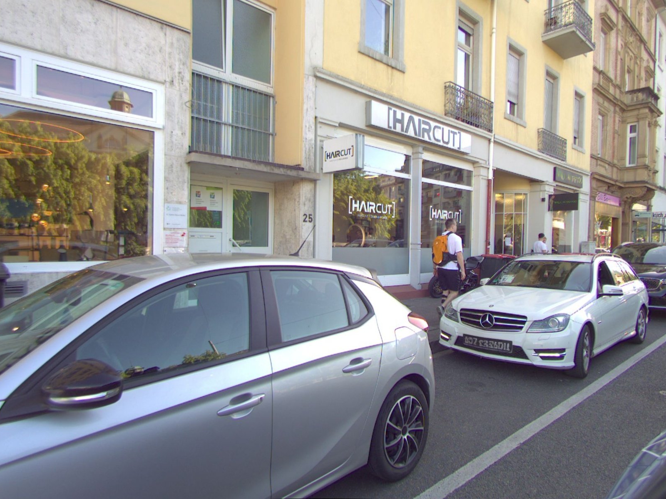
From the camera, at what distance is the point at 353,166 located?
7.37 m

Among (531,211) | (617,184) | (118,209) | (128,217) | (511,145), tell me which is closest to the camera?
(128,217)

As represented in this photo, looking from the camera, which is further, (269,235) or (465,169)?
(465,169)

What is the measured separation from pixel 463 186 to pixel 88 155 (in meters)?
10.0

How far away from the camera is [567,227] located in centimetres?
1811

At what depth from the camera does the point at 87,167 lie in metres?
9.93

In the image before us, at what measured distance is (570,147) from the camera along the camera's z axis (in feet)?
54.2

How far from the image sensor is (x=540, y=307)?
4945 millimetres

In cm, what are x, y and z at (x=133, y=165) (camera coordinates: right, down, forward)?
(-355, -143, 724)

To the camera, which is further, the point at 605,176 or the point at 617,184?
the point at 617,184

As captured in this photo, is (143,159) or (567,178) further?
(567,178)

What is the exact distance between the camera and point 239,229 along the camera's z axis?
9.47 meters

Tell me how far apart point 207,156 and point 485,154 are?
884cm

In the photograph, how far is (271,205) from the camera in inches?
325

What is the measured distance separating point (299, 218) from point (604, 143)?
18847 mm

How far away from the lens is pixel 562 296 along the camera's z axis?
17.0ft

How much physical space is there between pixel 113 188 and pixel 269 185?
3.14 metres

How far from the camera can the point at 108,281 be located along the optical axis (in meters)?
1.93

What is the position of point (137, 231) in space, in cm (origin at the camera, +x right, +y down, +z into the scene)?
(-337, -30, 705)

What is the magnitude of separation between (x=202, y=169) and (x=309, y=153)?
1987mm

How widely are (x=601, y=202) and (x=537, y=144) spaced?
7.03m

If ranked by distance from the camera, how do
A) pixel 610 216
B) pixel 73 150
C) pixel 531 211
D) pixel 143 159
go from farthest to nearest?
pixel 610 216 → pixel 531 211 → pixel 73 150 → pixel 143 159

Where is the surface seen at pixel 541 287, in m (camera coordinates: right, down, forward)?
(2.81, 0.49, 5.67)
